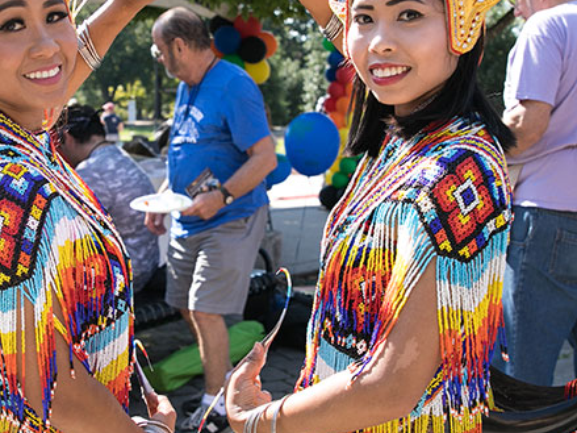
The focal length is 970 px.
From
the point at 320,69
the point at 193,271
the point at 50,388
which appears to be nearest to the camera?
the point at 50,388

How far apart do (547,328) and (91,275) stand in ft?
7.08

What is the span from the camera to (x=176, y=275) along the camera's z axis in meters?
4.58

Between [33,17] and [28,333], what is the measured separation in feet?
1.95

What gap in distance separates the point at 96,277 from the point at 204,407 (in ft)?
9.62

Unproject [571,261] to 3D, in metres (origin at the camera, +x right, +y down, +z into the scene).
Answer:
(0.98, 0.15, 3.47)

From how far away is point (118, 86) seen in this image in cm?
3899

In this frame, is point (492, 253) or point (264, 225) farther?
point (264, 225)

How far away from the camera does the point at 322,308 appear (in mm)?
1845

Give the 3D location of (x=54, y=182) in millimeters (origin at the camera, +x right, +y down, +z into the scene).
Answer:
(-414, -60, 1686)

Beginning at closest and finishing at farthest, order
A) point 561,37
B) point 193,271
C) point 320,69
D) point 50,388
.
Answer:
point 50,388 → point 561,37 → point 193,271 → point 320,69

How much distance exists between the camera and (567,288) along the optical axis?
3.48m

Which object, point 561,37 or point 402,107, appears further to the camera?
point 561,37

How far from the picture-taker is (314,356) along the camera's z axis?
1.89 m

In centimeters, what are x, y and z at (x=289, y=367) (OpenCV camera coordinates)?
(0, 87, 562)

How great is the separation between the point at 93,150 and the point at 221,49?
11.6ft

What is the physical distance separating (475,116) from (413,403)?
535 millimetres

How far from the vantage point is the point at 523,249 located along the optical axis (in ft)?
11.7

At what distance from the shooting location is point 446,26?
1.77 metres

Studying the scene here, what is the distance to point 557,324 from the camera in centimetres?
346

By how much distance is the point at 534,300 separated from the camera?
348 centimetres

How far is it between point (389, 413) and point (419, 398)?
64 millimetres

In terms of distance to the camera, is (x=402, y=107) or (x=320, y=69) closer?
(x=402, y=107)
